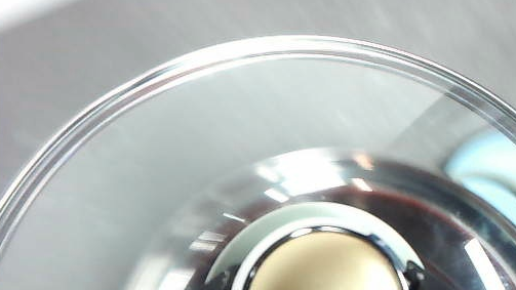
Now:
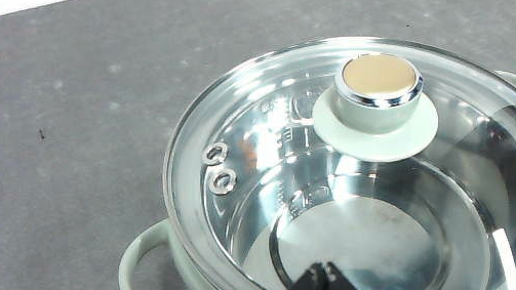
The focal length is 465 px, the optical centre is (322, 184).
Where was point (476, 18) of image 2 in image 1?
[443, 33]
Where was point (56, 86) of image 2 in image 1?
out of view
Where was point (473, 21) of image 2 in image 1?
[440, 36]
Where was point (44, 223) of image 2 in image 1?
out of view
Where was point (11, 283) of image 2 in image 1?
out of view
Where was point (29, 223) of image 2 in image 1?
out of view
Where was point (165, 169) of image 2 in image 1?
out of view
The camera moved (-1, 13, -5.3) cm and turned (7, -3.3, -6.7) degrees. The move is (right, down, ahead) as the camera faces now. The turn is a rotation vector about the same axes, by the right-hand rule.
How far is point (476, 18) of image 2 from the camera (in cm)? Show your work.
Same point in image 1: (443, 33)
Lens distortion: small
With the camera's turn undone = (443, 33) rotated by (-7, 3.3, 6.7) degrees = (481, 108)
Disparity in y = 108 - 18 = 90 px
Pixels from centre = 108 - 184 = -76 px
Depth = (focal length · move down - pixels from centre · move ahead) / disparity = (465 · 13 - (-76) · (-5.3)) / 90 = (6045 - 402.8) / 90 = 5642.2 / 90 = 62.7 cm
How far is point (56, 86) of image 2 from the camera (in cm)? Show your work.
Same point in image 1: out of view, so can't triangulate
Estimated depth ≈ 54.3 cm
